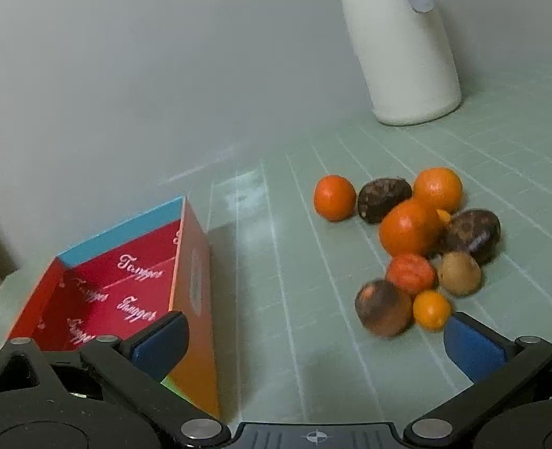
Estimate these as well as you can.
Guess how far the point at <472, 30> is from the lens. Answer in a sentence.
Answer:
Along the camera's viewing axis, the point at <472, 30> is 21 inches out.
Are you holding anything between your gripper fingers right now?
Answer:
No, nothing is held.
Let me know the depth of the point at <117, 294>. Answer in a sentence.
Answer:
As far as I can tell, the point at <117, 294> is 15 inches from the camera.
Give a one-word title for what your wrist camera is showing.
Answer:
Tabletop
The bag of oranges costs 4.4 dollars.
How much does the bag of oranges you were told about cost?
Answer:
4.4 dollars
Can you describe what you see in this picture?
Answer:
A cluster of small round orange and brown objects, some like fruit, sits on a pale green lined surface, with a red-lined open box on the left, a white container at the back and your gripper's blue-padded fingers in front.
